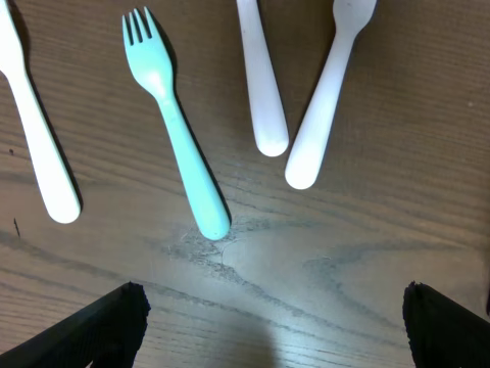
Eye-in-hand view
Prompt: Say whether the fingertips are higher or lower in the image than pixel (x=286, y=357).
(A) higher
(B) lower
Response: A

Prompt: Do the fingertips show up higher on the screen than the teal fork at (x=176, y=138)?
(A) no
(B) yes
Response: A

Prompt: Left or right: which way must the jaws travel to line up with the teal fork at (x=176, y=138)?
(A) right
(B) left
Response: B

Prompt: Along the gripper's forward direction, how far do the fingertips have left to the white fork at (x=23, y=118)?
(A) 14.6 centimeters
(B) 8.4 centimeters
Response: A

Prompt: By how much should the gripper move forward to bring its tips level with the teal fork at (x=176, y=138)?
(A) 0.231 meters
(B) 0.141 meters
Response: B

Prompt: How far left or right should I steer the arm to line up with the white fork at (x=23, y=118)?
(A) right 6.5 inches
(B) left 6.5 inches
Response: B

